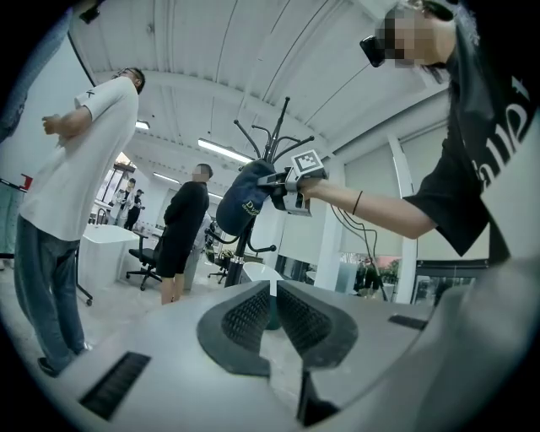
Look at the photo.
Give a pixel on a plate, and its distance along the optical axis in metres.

no plate in view

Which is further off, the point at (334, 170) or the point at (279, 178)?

point at (334, 170)

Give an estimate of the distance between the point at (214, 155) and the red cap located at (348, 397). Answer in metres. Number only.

not in the image

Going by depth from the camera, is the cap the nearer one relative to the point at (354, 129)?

yep

